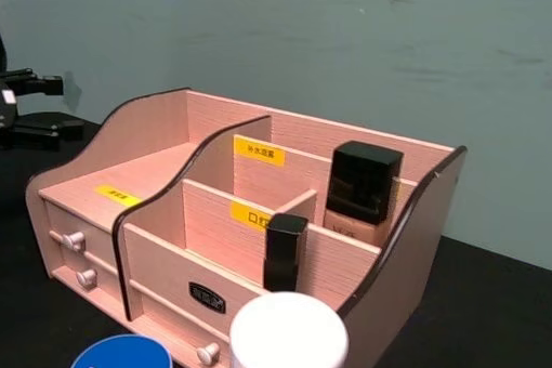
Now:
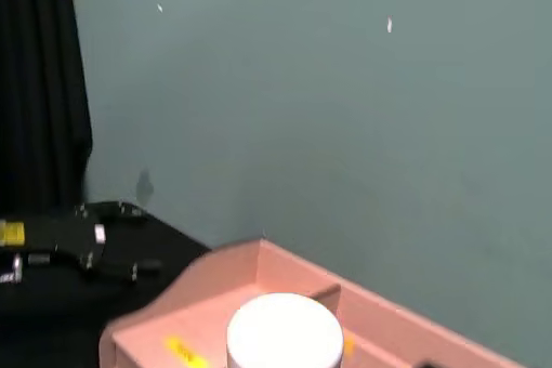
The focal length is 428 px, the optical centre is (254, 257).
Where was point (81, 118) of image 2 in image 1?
out of view
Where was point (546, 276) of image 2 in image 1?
[473, 82]
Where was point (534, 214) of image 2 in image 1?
[458, 17]
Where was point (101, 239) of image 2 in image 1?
[11, 102]
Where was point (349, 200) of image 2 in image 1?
[277, 49]
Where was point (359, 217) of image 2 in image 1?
[290, 65]
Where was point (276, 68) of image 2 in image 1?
out of view
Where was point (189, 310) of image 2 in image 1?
[121, 164]
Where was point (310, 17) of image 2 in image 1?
out of view
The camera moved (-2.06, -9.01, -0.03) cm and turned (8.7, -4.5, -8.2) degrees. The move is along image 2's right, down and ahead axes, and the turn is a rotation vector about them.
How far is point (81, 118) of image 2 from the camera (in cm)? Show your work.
In image 1: out of view, so can't triangulate
Depth ≈ 95.5 cm
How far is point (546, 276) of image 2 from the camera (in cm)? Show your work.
In image 1: (473, 82)
Lens distortion: small
Without the rotation = (473, 82) rotated by (-8.7, 4.5, 8.2) degrees = (525, 182)
Parallax in y = 182 − 276 = -94 px
Pixels from centre = 182 − 257 = -75 px
Depth = (focal length × move down − pixels from centre × move ahead) / parallax = (428 × (-9.01) − (-75) × (-0.03)) / (-94) = (-3856.28 − 2.25) / (-94) = -3858.53 / (-94) = 41.0 cm
